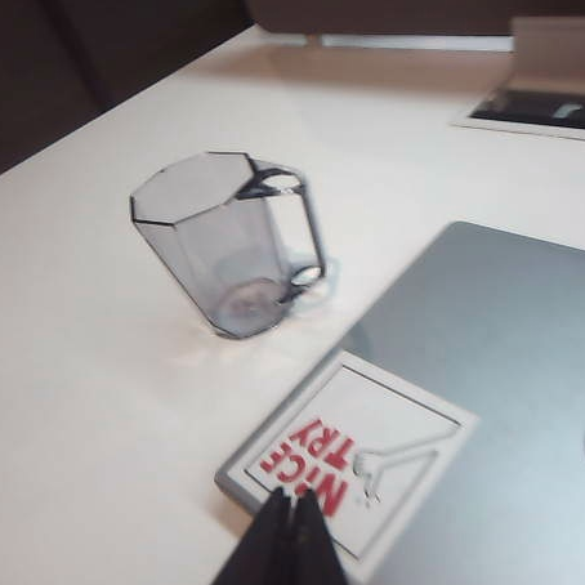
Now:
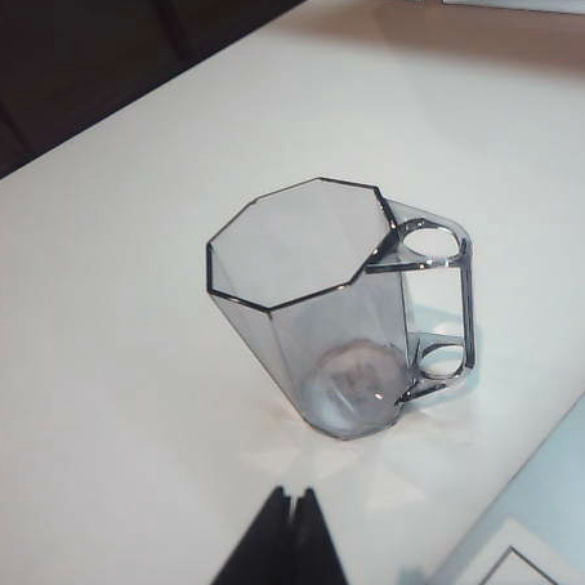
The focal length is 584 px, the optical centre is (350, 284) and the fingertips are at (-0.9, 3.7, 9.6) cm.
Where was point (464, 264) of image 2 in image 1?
[303, 194]
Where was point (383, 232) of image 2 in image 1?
[249, 176]
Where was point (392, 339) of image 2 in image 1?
[269, 263]
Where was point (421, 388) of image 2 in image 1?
[292, 293]
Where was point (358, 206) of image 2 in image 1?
[232, 164]
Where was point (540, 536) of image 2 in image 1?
[360, 356]
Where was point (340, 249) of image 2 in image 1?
[220, 189]
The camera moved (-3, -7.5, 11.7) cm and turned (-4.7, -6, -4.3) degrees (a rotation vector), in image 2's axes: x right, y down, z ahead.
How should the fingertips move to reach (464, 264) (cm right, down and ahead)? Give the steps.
In image 1: (303, 194)
Lens distortion: small
With the camera's turn undone = (303, 194) rotated by (4.7, 6, 4.3) degrees = (373, 143)
Shift in y = 143 − 264 = -121 px
Pixels from centre = 143 − 284 = -141 px
Depth = (focal length × move down − pixels from centre × move ahead) / shift = (584 × (-7.5) − (-141) × 11.7) / (-121) = (-4380 − (-1649.7)) / (-121) = -2730.3 / (-121) = 22.6 cm
Right of the camera = (x − centre x) × depth / focal length = (464 − 350) × 22.6 / 584 = 4.4 cm
Down from the camera = (y − centre y) × depth / focal length = (264 − 284) × 22.6 / 584 = -0.8 cm
Offset = (right, down, depth) − fingertips = (4.4, -0.8, 22.6) − (-0.9, 3.7, 9.6) = (5.3, -4.5, 13.0) cm
Between the fingers? no
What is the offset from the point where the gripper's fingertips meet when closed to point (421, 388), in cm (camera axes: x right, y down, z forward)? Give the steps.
In image 1: (292, 293)
Lens distortion: small
With the camera's turn undone = (292, 293) rotated by (4.7, 6, 4.3) degrees = (355, 243)
Shift in y = 243 − 388 = -145 px
Pixels from centre = 243 − 284 = -41 px
Depth = (focal length × move down − pixels from centre × move ahead) / shift = (584 × (-7.5) − (-41) × 11.7) / (-145) = (-4380 − (-479.7)) / (-145) = -3900.3 / (-145) = 26.9 cm
Right of the camera = (x − centre x) × depth / focal length = (421 − 350) × 26.9 / 584 = 3.3 cm
Down from the camera = (y − centre y) × depth / focal length = (388 − 284) × 26.9 / 584 = 4.8 cm
Offset = (right, down, depth) − fingertips = (3.3, 4.8, 26.9) − (-0.9, 3.7, 9.6) = (4.2, 1.1, 17.3) cm
Between the fingers? no
